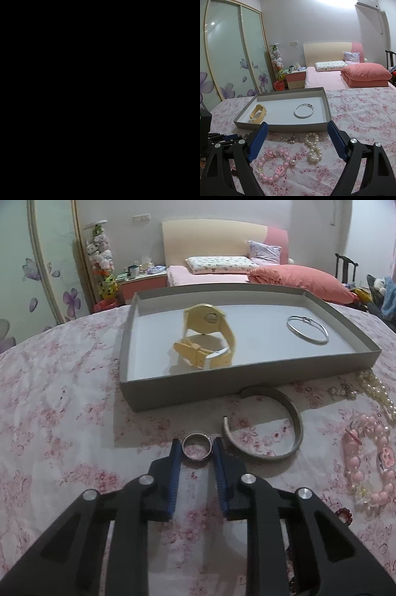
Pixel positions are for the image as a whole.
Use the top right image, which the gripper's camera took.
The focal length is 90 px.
<question>How distant is point 224,54 from the pink beads at pixel 273,164, in inches? Roughly is fine.</question>
<answer>54 inches.</answer>
<question>Nearer to camera: the pink beads at pixel 273,164, or point 330,55?</question>
<answer>The pink beads at pixel 273,164.</answer>
<question>Tell me how far into the scene point 264,103 sits, measured from the camera. Report lengths in inches. Roughly is fine.</question>
<answer>16 inches.</answer>
<question>Guess how far point 308,105 is from the lens. Report lengths in inches. Roughly is fine.</question>
<answer>13 inches.</answer>
<question>Tell me the distance from the viewpoint to point 224,54. Report lengths in inches. Roughly is fine.</question>
<answer>33 inches.</answer>
<question>How far away does point 317,25 sit from the point where this was shot, in inches? Roughly is fine.</question>
<answer>63 inches.</answer>
<question>Distance between point 298,131 and point 317,25 please
Report lengths in inches. Roughly is fine.</question>
<answer>88 inches.</answer>
<question>Straight-line distance, point 330,55 to point 308,105, in inches? Roughly is fine.</question>
<answer>76 inches.</answer>
